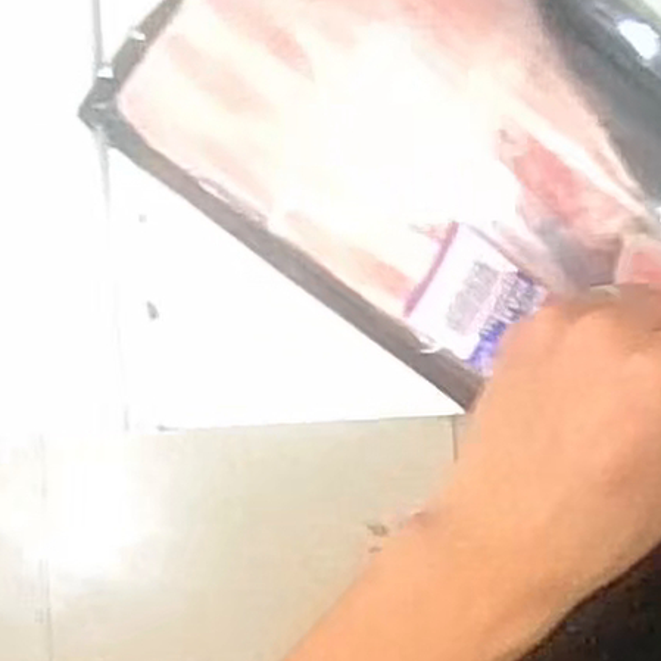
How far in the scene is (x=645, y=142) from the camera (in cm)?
44.2

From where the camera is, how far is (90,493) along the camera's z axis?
1764mm

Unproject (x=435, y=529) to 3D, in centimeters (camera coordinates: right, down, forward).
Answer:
(3.6, 6.7, 38.4)

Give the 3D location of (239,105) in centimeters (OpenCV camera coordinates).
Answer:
(-3.9, -9.6, 49.0)

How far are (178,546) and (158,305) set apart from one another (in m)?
1.408

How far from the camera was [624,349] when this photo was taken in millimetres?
346

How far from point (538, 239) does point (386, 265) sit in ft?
0.213

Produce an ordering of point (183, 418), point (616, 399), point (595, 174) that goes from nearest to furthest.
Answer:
point (616, 399), point (595, 174), point (183, 418)

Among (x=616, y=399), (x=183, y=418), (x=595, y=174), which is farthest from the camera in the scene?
(x=183, y=418)

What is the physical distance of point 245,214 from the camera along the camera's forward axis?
0.495 metres

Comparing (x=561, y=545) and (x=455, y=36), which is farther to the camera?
(x=455, y=36)

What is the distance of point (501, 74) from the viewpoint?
461mm

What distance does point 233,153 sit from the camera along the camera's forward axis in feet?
1.617

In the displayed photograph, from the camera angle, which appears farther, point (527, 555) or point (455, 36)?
point (455, 36)

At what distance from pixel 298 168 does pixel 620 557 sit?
0.722 feet

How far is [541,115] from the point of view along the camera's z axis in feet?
1.500

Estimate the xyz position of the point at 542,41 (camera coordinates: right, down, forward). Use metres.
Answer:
(0.087, -0.119, 0.457)

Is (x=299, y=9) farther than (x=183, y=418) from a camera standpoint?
No

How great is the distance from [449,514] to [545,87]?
0.603 feet

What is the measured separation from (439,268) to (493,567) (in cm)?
14.2

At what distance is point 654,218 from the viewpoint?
0.441 meters

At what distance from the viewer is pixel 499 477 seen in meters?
0.376

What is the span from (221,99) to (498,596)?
0.246 meters
